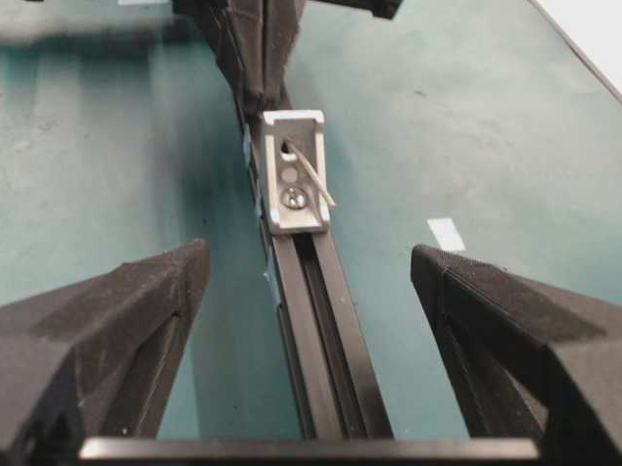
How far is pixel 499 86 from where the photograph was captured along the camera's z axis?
33.2 centimetres

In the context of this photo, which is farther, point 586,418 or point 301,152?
point 301,152

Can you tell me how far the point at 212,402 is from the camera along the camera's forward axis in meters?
0.19

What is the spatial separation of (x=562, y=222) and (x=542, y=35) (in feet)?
0.53

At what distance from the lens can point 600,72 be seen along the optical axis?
34.9 cm

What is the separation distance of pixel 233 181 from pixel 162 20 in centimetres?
13.7

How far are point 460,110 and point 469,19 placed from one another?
9.8 cm

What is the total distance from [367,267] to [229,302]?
55 mm

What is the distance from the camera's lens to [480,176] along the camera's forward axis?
0.28 m

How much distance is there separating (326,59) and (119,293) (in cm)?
24.3

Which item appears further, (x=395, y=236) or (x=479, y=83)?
(x=479, y=83)

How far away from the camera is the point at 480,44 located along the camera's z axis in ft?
1.18

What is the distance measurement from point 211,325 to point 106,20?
8.30 inches

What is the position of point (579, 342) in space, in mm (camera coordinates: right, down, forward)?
(40, 16, 92)

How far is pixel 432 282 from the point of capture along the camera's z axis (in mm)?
149

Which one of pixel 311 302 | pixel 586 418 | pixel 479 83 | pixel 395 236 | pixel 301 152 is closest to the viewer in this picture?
pixel 586 418

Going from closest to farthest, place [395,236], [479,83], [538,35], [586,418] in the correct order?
[586,418], [395,236], [479,83], [538,35]

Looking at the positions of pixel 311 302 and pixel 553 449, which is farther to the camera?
pixel 311 302

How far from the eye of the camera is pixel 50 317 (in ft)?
0.34

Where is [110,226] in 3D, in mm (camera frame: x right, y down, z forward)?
(-77, -2, 238)

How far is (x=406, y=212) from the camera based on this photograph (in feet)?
0.85

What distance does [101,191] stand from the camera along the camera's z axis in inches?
9.84

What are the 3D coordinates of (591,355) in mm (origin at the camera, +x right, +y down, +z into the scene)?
(41, 18, 91)
